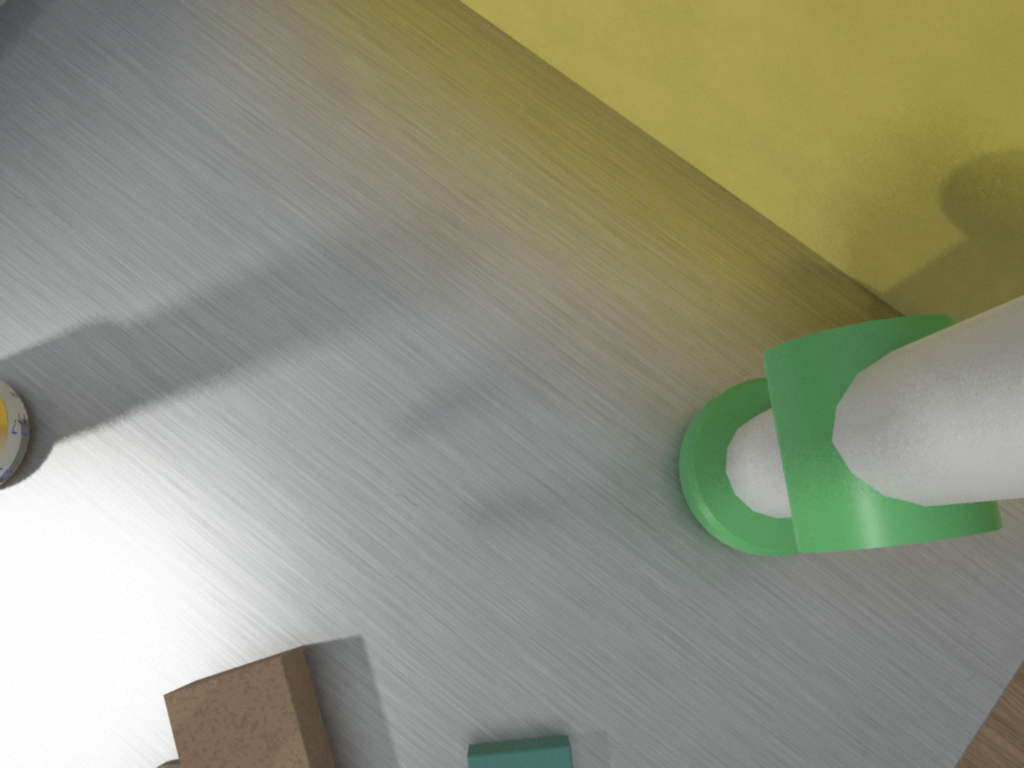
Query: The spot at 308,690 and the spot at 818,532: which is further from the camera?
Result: spot at 308,690
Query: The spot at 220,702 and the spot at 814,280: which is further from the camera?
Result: spot at 814,280
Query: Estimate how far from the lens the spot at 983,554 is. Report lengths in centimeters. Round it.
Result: 60
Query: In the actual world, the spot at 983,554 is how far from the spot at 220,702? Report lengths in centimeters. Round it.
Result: 49
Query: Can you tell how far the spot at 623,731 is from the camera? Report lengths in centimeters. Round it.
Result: 58
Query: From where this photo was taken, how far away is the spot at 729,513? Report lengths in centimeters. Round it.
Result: 57
